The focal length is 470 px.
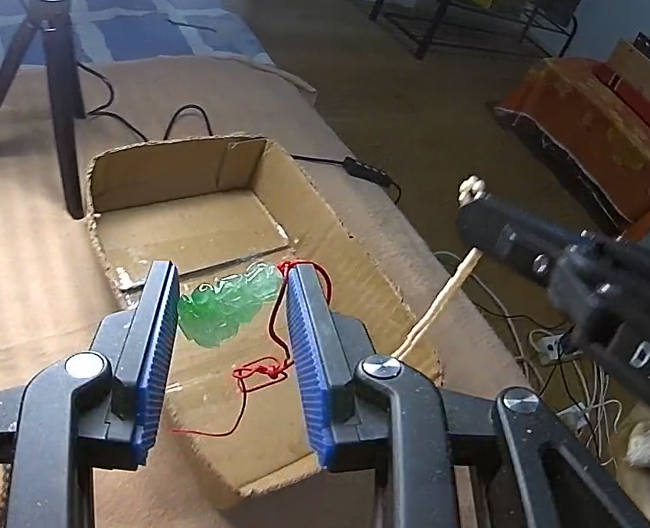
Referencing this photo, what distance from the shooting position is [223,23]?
2.218 feet

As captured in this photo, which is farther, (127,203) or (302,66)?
(302,66)

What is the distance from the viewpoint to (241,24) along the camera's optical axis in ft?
2.26

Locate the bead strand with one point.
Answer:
(437,301)

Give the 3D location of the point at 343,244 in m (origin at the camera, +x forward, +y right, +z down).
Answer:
(0.372, 0.014, -0.015)

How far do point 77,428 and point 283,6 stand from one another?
73.28 inches

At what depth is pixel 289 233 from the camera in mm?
412

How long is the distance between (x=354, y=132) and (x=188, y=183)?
897mm

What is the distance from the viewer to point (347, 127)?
4.031ft

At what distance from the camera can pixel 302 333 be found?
4.05 inches

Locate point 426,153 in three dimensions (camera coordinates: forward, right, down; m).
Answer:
(1.288, 0.290, -0.298)

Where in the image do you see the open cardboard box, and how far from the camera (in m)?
(315,225), 0.388 m

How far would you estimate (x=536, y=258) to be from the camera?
14.4 centimetres

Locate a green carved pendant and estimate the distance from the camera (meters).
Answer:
(228, 314), 0.133 meters

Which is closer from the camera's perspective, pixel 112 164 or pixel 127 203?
pixel 112 164

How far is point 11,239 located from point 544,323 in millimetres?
1044

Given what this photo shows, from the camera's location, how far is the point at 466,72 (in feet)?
6.04

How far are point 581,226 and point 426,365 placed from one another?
1.31 m

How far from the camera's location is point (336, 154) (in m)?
0.54

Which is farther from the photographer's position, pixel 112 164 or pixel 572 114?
pixel 572 114
